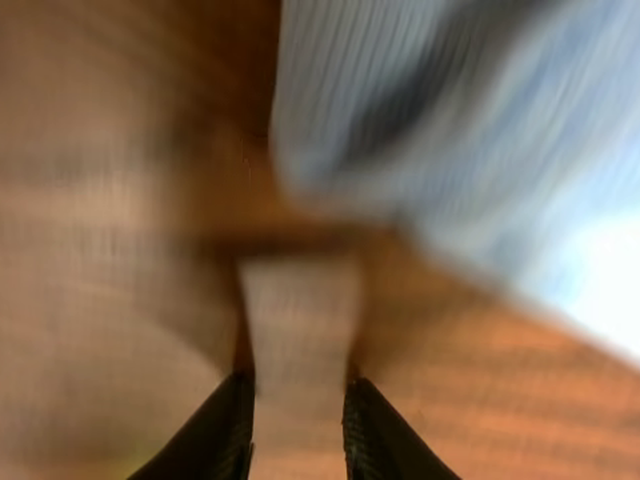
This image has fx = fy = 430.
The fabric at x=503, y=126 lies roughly 6.7 cm from the fingertips.
